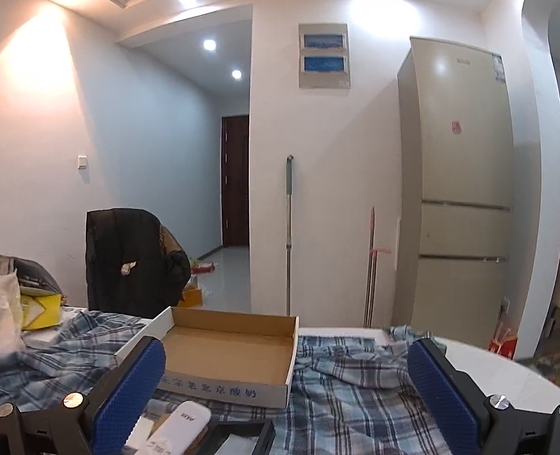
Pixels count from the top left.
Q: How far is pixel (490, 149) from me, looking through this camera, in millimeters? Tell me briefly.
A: In camera coordinates, pixel (490, 149) has a depth of 1057 millimeters.
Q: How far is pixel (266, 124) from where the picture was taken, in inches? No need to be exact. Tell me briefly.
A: The range from the camera to pixel (266, 124) is 69 inches.
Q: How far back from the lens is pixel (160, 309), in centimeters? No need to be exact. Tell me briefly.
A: The camera sees pixel (160, 309) at a depth of 151 centimeters.
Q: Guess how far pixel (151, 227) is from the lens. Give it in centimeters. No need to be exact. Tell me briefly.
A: Relative to the camera, pixel (151, 227) sits at a depth of 150 centimeters.
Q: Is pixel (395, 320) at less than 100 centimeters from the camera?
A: No.
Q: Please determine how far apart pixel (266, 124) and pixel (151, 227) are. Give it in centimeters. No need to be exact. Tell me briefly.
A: From pixel (266, 124) to pixel (151, 227) it is 93 centimeters.
